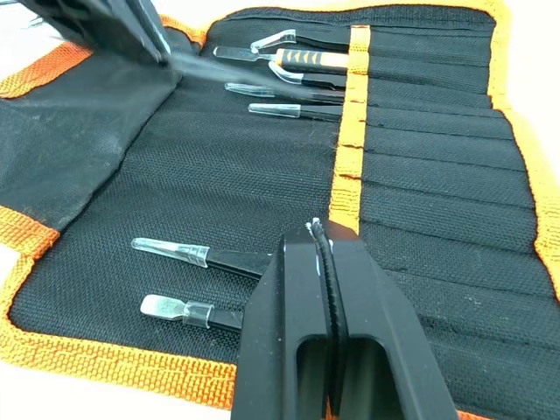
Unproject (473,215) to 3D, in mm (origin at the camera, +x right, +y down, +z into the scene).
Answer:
(62, 2, 111)

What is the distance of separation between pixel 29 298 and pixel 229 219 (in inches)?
2.41

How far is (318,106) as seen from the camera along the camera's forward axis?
15.3 cm

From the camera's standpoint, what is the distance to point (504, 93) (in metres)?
0.156

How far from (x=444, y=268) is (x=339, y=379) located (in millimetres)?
56

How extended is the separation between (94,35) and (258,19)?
0.100 m

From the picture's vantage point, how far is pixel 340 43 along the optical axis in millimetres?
181

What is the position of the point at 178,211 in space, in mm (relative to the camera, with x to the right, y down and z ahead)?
(-35, 1, 119)

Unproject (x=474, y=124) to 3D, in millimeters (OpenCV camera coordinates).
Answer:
(80, -35, 140)

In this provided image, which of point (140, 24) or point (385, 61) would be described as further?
point (385, 61)

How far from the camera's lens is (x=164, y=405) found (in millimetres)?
82

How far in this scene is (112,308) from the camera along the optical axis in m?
0.093

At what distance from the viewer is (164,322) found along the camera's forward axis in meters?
0.091

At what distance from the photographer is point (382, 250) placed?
0.104 metres

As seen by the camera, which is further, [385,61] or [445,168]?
[385,61]

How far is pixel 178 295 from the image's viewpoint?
9.8cm

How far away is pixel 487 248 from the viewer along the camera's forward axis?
0.341 feet

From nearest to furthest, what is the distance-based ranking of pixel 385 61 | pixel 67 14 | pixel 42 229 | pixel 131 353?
pixel 131 353 < pixel 42 229 < pixel 67 14 < pixel 385 61

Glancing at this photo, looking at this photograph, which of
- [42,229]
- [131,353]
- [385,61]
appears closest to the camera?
[131,353]

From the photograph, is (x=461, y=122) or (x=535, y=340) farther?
(x=461, y=122)

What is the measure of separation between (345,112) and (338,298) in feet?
0.339

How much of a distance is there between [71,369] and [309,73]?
15.4 centimetres

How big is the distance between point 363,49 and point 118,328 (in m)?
0.168
